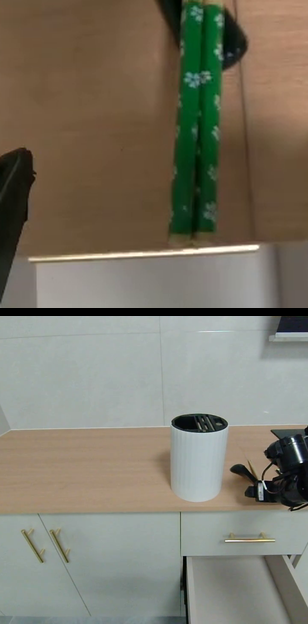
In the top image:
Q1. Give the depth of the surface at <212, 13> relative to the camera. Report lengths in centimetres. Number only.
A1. 14.0

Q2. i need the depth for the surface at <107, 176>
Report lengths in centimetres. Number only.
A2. 16.0

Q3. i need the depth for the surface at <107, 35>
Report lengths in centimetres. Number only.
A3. 17.2

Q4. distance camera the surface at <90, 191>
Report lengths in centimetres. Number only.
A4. 15.9

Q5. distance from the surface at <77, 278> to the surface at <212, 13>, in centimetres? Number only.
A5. 46.5

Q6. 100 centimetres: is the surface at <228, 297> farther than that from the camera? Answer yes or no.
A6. no

